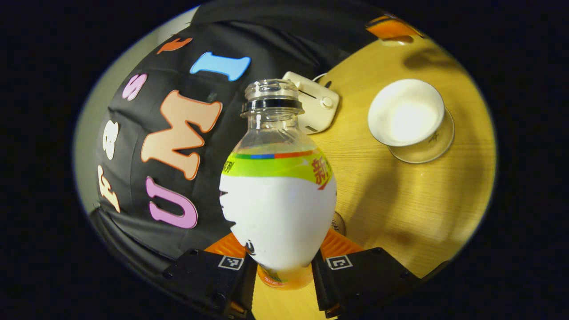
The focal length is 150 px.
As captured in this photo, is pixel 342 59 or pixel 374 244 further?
pixel 342 59

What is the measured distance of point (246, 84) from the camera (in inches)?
21.72

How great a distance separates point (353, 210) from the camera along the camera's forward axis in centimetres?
18.4

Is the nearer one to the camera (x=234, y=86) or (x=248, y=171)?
(x=248, y=171)

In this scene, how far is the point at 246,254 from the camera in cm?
7.4

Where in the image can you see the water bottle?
[278,209]

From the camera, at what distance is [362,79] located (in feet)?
0.944

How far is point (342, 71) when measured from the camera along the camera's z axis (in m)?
0.428

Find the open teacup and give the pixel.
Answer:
[406, 114]

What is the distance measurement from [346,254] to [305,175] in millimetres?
64

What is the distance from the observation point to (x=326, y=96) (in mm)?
326

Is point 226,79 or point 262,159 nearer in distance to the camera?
point 262,159

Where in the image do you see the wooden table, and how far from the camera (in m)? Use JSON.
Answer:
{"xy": [400, 200], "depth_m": 0.120}

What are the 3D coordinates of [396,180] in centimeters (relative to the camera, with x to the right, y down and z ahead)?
(13.9, 2.6, 13.7)

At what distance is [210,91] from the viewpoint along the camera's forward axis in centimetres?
50.6

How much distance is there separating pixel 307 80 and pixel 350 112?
5.78 inches

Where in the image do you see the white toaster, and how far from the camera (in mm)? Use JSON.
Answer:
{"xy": [317, 106], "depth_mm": 332}

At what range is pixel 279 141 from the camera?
0.238 ft

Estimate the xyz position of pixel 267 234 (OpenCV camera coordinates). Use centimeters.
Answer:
(-0.8, 3.9, 5.9)

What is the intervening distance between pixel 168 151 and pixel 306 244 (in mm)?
660

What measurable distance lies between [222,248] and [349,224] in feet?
0.573
